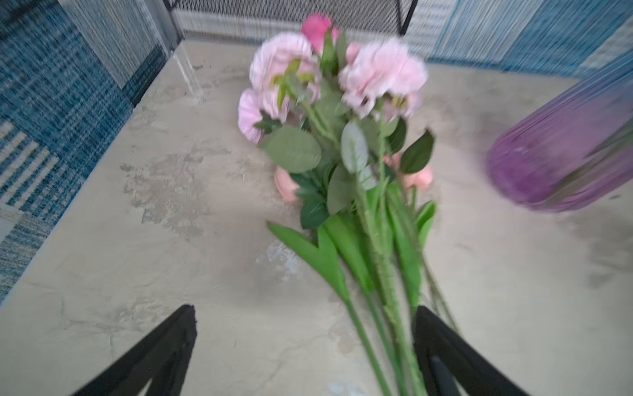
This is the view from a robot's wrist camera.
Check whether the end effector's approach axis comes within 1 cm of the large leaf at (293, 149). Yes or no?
No

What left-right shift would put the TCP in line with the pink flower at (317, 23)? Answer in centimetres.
Right 1 cm

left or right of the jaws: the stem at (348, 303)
Right

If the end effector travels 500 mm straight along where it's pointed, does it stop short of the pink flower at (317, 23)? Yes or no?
No

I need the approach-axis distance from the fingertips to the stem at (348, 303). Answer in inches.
3 in

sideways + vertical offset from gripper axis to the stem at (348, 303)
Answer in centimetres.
Right 4 cm, down 9 cm

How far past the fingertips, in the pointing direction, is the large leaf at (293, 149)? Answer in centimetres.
16 cm

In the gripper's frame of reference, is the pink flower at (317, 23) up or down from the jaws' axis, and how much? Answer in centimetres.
Up 13 cm

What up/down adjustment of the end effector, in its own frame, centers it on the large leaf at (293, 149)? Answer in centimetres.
Up 2 cm

